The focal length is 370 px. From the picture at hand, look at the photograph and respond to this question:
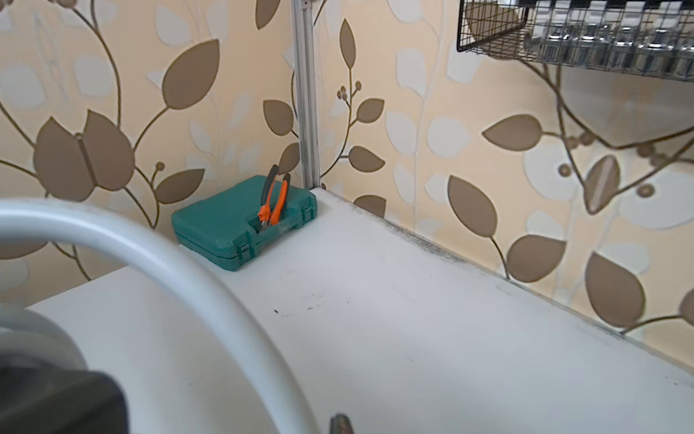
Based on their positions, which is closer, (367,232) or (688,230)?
(688,230)

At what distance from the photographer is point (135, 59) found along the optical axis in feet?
2.051

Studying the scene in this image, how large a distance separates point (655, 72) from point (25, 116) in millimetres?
771

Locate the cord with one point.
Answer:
[174, 258]

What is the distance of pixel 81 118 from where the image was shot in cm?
58.8

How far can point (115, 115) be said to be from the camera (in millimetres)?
624

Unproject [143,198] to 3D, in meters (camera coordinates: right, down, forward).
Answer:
(-0.410, -0.034, 0.700)

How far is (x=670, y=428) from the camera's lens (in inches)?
16.30

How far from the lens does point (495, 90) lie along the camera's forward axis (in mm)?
558

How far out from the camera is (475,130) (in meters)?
0.595

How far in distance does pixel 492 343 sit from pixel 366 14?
543 millimetres

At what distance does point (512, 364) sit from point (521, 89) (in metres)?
0.337

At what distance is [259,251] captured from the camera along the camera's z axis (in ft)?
2.252

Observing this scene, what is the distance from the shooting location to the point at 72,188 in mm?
604

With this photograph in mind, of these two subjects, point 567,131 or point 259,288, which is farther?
point 259,288

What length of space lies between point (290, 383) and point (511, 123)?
561 mm

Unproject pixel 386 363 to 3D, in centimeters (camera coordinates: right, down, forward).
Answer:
(4.8, 17.8, 47.9)

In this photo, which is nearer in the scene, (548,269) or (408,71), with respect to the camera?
(548,269)
